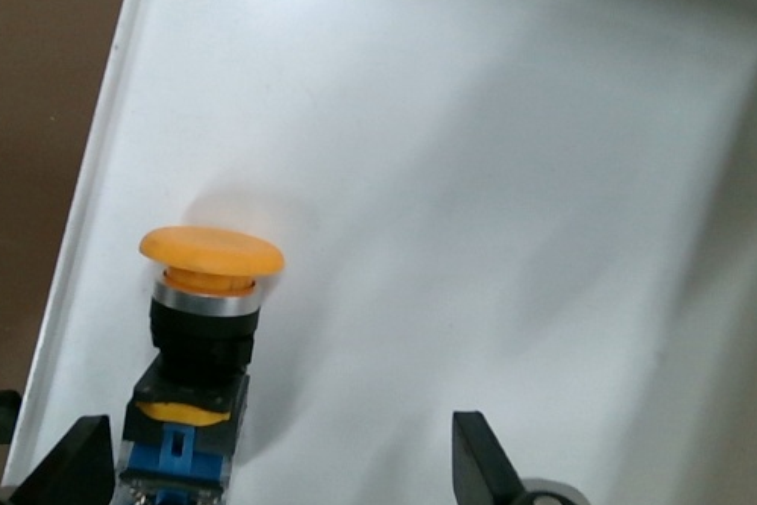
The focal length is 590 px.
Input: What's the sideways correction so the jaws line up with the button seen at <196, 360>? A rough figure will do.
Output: Probably 4 cm to the left.
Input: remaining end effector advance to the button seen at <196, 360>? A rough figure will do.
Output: Approx. 8 cm.
